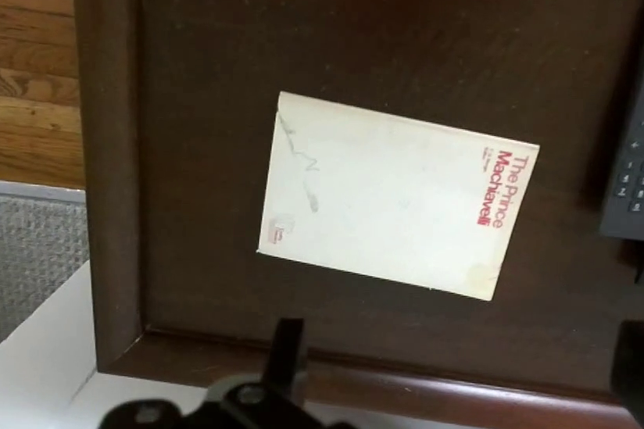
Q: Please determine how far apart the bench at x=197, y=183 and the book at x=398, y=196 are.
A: Around 6.0 inches, point to point.
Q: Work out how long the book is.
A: 7.5 inches.
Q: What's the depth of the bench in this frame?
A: It's about 17.2 inches away.
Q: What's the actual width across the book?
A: 5.0 inches wide.
